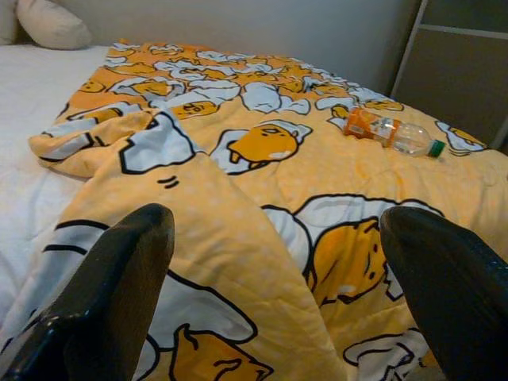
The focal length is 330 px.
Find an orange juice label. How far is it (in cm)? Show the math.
Position in the image: (367, 125)
Edge pixels: (347, 119), (393, 134)
Size in the image = √((393 − 347)² + (134 − 119)²) = 48 px
True size ≈ 9.0 cm
Depth = focal length × true size / size in the image = 330 × 9.0 / 48 = 61.9 cm
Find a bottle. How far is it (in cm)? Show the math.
Position in the image: (408, 138)
Edge pixels: (347, 119), (442, 149)
Size in the image = √((442 − 347)² + (149 − 119)²) = 100 px
True size ≈ 17.7 cm
Depth = focal length × true size / size in the image = 330 × 17.7 / 100 = 58.4 cm
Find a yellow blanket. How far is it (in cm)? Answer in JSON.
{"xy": [230, 139], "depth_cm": 55.0}
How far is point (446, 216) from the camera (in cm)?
49.9
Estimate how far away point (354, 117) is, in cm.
63.2
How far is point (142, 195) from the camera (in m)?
0.349
